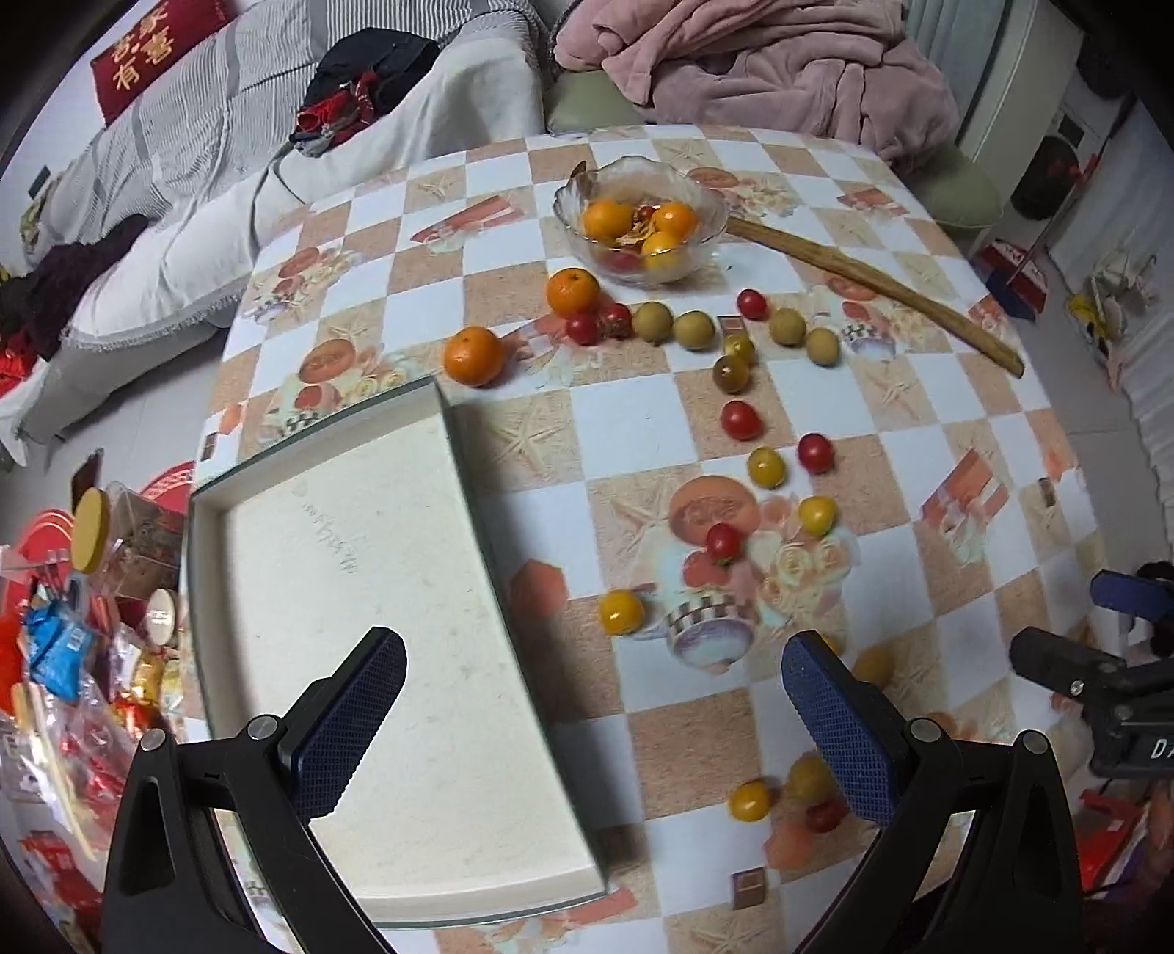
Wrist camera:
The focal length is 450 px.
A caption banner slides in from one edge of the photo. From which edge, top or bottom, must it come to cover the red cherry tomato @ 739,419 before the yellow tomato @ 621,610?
Top.

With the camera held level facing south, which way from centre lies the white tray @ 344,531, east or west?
East.

